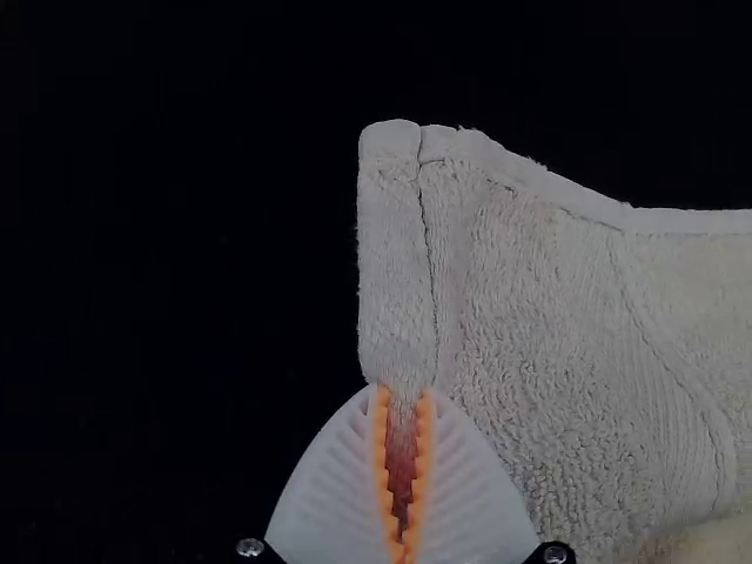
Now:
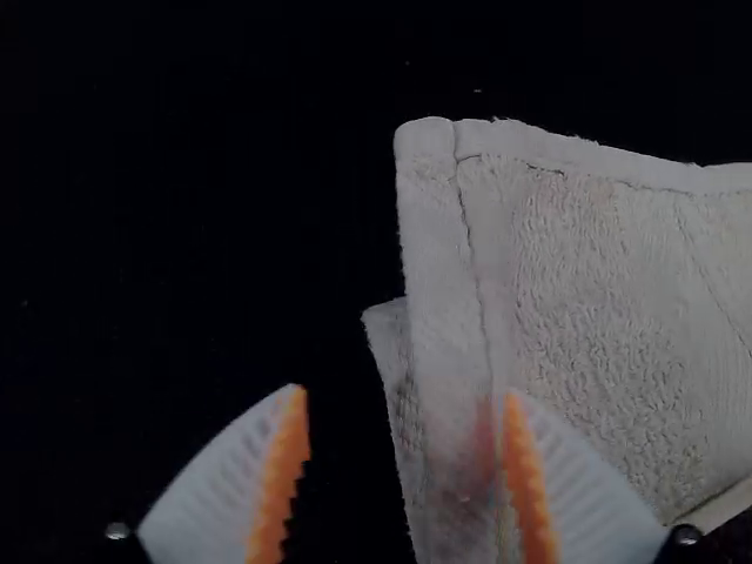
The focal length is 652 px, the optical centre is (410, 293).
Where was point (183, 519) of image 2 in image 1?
on the gripper
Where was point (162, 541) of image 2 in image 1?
on the gripper
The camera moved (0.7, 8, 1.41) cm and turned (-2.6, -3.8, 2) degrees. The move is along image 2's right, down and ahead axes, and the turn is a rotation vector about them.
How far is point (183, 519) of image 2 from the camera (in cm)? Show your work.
In image 1: it moves with the camera, so can't triangulate
Depth by eye: about 8.3 cm
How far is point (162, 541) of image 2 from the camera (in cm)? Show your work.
In image 1: it moves with the camera, so can't triangulate
Depth by eye: about 7.8 cm
